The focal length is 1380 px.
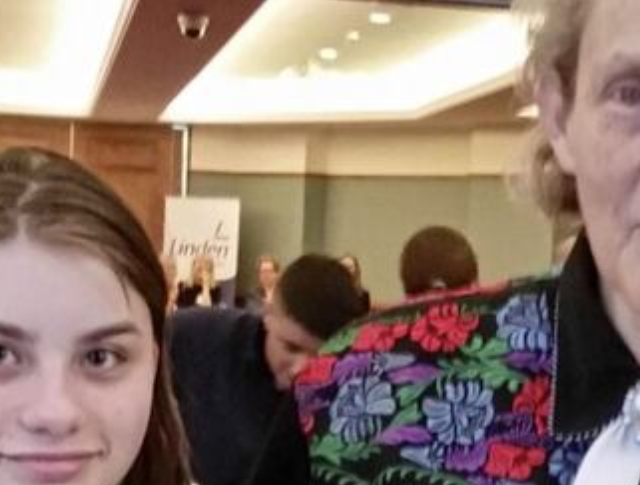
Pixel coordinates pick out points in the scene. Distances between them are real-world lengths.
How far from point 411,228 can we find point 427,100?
290cm

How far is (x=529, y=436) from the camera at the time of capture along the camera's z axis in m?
1.25

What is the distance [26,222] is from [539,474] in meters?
0.50

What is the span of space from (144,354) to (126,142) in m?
14.7

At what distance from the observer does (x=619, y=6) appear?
1.16m

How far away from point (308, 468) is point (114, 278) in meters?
0.30

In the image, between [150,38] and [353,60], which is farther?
[353,60]

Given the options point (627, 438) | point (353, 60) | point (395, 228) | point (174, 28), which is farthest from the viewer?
point (395, 228)

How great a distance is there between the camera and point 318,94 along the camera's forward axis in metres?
14.5

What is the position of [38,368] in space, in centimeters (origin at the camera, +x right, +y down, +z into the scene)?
(-23, 10, 112)

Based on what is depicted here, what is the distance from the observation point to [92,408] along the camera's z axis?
1.12 meters

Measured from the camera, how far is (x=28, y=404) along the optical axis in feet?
3.61

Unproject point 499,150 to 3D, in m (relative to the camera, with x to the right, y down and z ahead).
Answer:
(1.89, -0.95, 14.60)

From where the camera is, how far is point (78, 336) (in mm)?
1132

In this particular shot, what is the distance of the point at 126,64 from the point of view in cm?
1084

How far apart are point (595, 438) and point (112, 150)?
48.2ft

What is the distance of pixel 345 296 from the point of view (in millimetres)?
3042

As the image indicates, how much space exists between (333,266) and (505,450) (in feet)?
6.33

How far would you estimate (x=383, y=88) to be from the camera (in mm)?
13959

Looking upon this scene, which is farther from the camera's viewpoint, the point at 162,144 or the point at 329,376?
the point at 162,144

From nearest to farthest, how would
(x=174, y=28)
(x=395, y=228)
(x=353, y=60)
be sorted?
(x=174, y=28), (x=353, y=60), (x=395, y=228)

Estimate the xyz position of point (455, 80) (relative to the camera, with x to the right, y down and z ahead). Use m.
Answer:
(1.24, -1.46, 12.72)
